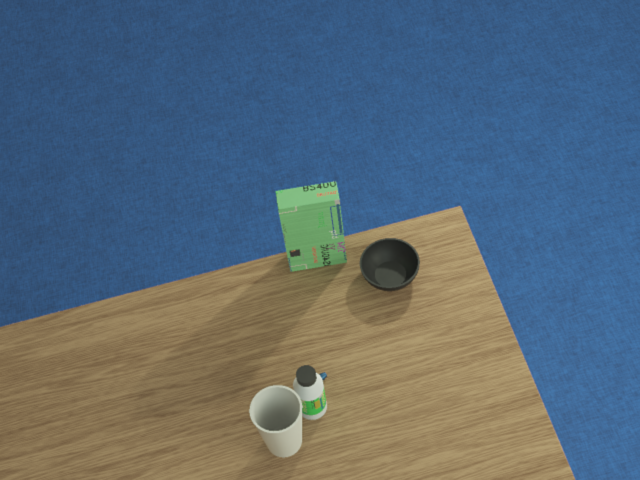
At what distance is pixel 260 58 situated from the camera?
10.372 feet

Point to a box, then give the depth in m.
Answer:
[312, 226], 1.826 m

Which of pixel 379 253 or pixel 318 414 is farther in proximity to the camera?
pixel 379 253

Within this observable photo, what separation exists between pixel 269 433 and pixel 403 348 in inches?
11.44

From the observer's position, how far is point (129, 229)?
2.86 m

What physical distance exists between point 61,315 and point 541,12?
5.890ft

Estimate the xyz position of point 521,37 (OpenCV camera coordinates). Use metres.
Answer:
(0.546, -0.549, 3.120)

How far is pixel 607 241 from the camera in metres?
2.72

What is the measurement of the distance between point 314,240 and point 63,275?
1.13 m

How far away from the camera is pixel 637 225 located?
8.972 feet

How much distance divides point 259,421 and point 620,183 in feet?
4.73

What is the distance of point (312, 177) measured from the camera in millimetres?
2906

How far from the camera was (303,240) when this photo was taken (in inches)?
72.95

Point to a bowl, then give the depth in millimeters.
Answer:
(389, 264), 1907 millimeters

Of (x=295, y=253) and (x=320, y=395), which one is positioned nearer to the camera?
(x=320, y=395)

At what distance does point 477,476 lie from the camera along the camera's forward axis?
1.68 m

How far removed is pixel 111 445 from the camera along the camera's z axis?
69.51 inches

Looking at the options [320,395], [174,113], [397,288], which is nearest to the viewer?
[320,395]

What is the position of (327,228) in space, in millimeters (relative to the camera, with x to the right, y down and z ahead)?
(12, -18, 1836)
